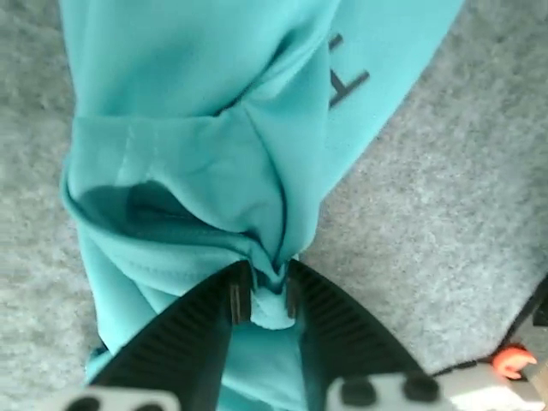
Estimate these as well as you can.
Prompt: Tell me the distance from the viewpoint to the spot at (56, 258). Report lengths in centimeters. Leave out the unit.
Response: 15.9

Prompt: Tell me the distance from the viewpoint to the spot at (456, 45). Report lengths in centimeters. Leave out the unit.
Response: 13.0

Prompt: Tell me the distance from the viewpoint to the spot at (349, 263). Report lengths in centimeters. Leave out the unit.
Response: 17.6

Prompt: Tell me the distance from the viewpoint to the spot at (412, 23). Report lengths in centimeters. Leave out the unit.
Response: 11.1

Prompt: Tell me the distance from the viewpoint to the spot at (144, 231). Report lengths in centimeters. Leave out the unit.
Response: 13.1

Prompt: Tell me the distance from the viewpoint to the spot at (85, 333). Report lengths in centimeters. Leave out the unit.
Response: 18.3

